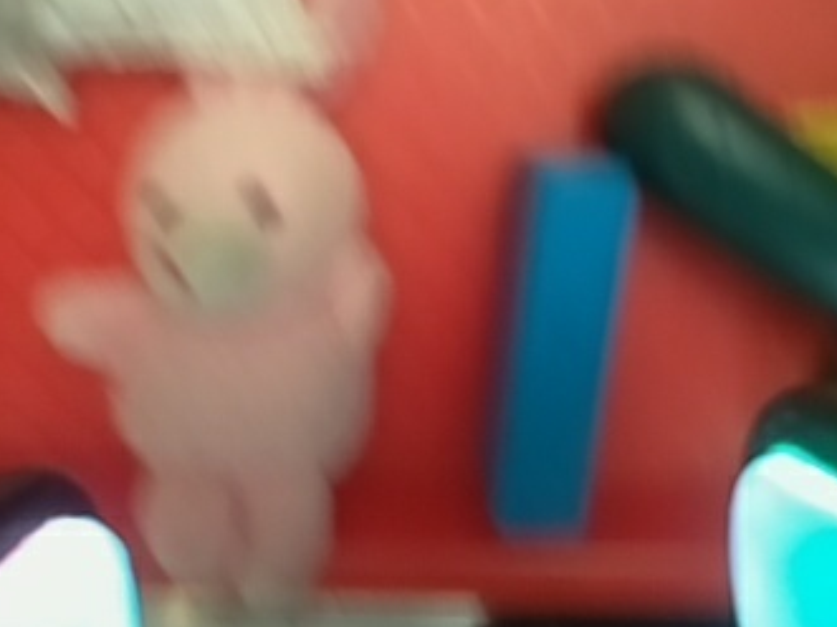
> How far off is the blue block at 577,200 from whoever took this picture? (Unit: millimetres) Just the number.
144
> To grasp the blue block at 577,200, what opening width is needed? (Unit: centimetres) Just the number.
1.9
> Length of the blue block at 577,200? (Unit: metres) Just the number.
0.070
